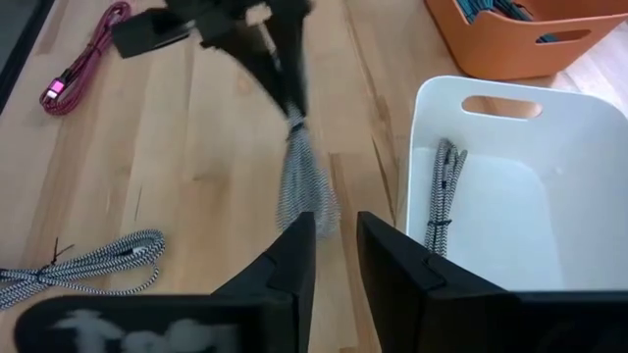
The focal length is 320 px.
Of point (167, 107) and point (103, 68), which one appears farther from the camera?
point (103, 68)

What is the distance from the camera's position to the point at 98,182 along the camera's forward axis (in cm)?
27.6

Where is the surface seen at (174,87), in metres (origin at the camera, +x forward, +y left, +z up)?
(0.331, 0.144, 0.090)

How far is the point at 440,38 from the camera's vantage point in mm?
368

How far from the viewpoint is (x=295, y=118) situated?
0.230m

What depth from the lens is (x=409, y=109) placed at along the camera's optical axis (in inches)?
12.46

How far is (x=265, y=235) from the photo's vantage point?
0.253 m

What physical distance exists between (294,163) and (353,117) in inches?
4.67

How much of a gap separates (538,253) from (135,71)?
41.2 cm

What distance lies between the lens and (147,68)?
34.5 centimetres

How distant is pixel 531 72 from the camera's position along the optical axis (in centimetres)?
32.0

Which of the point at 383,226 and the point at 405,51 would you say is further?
the point at 405,51

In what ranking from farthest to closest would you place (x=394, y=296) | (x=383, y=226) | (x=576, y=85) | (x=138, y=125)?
(x=576, y=85) > (x=138, y=125) > (x=383, y=226) > (x=394, y=296)

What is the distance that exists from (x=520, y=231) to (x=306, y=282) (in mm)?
240

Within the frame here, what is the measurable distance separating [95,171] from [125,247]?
0.291 ft

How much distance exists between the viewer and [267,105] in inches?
12.55

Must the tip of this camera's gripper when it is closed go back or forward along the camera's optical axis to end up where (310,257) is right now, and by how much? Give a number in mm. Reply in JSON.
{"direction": "back", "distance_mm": 29}

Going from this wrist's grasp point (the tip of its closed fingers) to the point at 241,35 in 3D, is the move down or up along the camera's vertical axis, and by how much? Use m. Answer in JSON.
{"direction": "up", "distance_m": 0.105}

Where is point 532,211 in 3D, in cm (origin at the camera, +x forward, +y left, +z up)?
(25.6, -17.7, -2.9)

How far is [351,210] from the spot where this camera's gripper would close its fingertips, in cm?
15.7

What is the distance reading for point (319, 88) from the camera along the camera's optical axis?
1.082 ft

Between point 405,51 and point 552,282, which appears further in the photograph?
point 405,51

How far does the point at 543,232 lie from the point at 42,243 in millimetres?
392

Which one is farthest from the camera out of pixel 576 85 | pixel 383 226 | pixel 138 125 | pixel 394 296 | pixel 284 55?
pixel 576 85

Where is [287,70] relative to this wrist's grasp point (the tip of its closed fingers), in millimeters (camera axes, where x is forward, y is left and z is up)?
(104, 28, 88)

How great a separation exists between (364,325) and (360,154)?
141mm

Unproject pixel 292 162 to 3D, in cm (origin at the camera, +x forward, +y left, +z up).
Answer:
(21.7, 1.4, 0.9)
